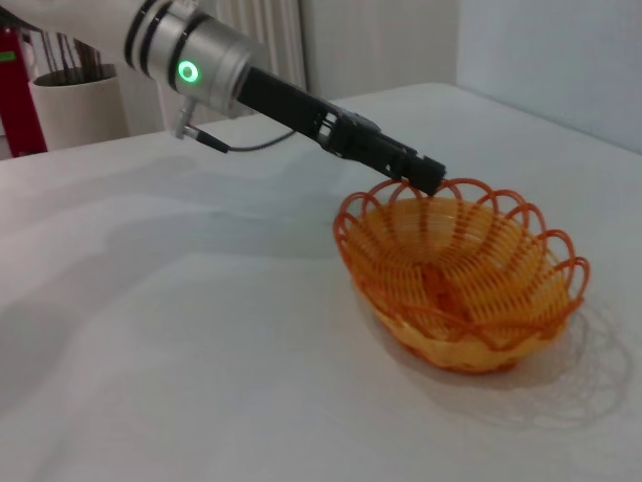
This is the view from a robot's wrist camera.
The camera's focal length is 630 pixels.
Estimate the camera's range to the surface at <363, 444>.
28.9 cm
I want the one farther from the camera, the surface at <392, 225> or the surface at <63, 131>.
the surface at <63, 131>
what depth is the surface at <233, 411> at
31.6 cm
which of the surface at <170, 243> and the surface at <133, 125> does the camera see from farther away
the surface at <133, 125>
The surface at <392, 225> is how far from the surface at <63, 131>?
180.4 cm
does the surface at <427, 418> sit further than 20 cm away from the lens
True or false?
true
